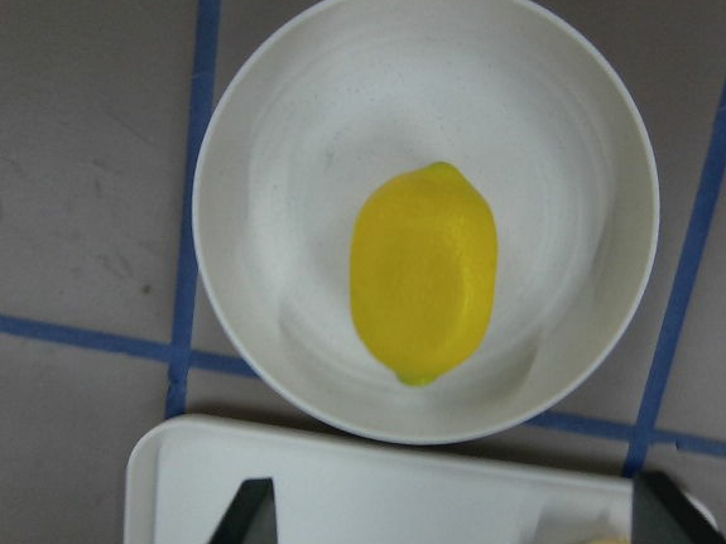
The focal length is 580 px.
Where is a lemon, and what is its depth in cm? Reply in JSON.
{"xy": [424, 231], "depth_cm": 21.8}
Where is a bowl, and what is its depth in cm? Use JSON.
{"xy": [402, 75], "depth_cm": 25.5}
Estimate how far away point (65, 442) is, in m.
0.307
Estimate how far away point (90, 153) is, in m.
0.271
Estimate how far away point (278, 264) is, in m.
0.276
